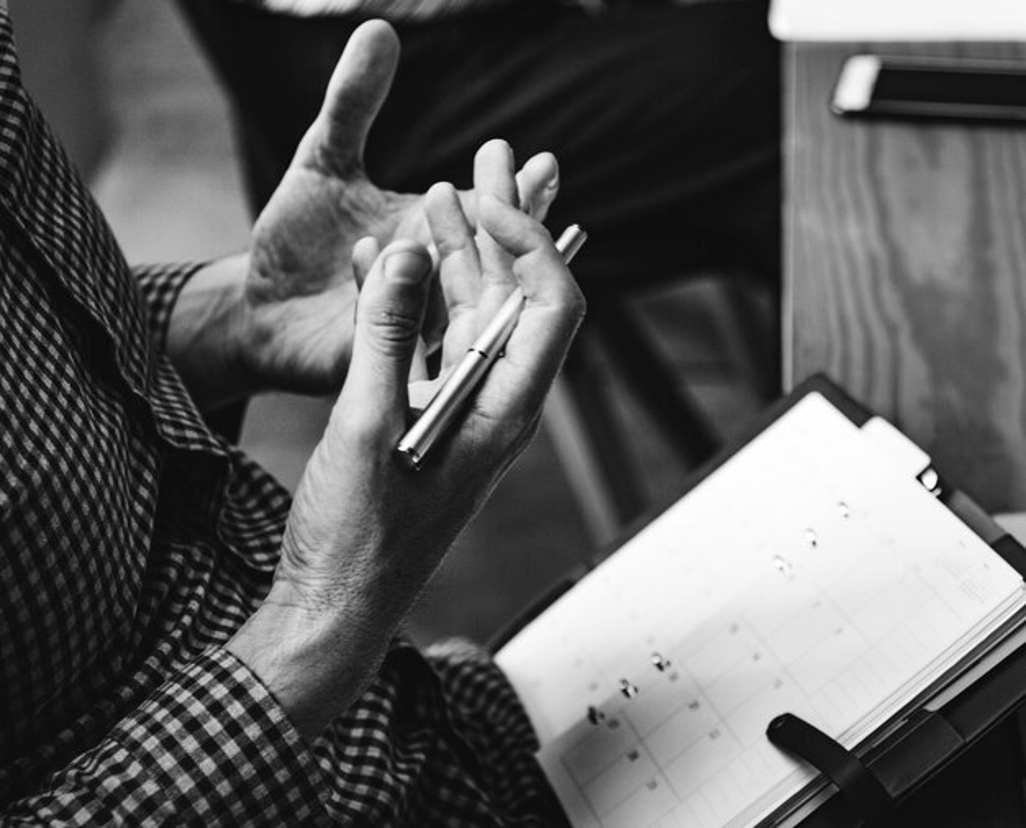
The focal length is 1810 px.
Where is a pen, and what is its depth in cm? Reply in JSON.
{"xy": [472, 366], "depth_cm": 77.1}
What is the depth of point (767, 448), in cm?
88.7
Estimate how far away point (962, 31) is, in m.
1.079
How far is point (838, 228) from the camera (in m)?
1.001
